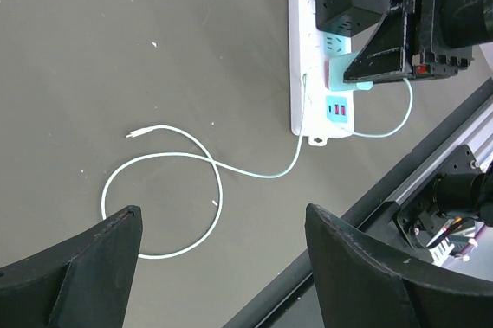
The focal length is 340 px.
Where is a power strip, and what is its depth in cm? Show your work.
Location: (324, 108)
Endpoints: (289, 54), (349, 52)
Apparent size = √((349 - 289)² + (54 - 52)²) = 60 px
Actual size ≈ 7.6 cm
Depth = focal length × actual size / apparent size = 340 × 7.6 / 60 = 43.1 cm
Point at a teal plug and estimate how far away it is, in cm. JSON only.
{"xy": [340, 63], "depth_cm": 39.4}
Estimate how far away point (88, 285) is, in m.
0.093
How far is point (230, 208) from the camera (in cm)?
38.8
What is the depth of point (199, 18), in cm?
39.0
